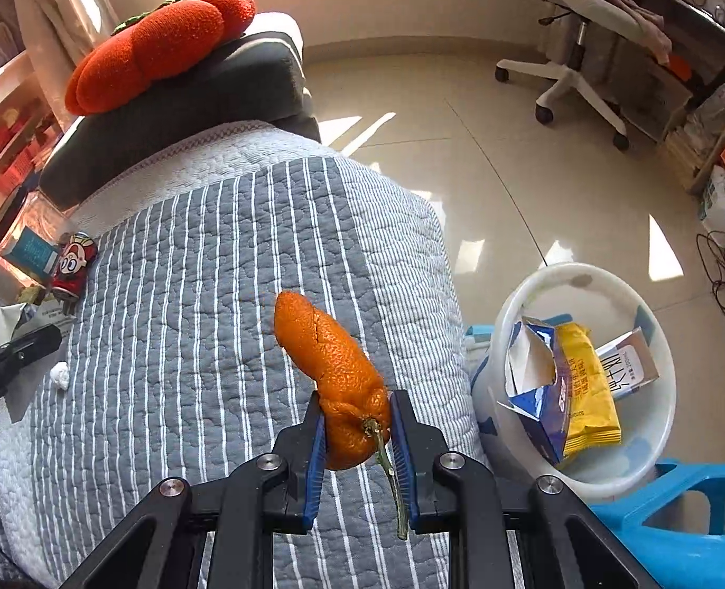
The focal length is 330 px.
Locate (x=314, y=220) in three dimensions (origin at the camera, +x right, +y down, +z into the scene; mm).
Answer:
(-48, -75, 317)

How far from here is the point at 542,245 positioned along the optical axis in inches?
24.18

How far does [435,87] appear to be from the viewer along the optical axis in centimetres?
96.7

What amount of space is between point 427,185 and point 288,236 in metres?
0.50

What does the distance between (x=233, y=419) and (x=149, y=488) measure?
113 millimetres

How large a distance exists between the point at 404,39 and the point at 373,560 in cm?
164.4

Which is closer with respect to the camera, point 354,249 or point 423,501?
point 423,501

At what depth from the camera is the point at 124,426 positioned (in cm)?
23.3

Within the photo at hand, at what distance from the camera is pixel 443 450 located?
0.08 m

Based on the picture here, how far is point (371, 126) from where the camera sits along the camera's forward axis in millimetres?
856

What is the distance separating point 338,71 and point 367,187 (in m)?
1.10

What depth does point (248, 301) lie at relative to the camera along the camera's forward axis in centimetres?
28.5

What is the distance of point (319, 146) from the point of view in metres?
0.40

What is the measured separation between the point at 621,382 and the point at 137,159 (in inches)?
27.85

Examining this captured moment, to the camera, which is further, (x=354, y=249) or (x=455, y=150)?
(x=455, y=150)

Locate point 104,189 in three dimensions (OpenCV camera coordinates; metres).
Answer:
(-0.449, -0.195, 0.416)

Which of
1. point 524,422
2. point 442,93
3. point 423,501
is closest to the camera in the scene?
point 423,501

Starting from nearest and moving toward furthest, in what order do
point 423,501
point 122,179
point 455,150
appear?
point 423,501 → point 122,179 → point 455,150

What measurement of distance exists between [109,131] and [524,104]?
119.2cm

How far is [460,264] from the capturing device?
1.988 feet

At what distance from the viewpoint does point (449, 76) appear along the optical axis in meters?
1.01

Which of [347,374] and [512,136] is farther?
[512,136]

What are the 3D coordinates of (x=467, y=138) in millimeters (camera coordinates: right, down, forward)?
(290, -438, 802)
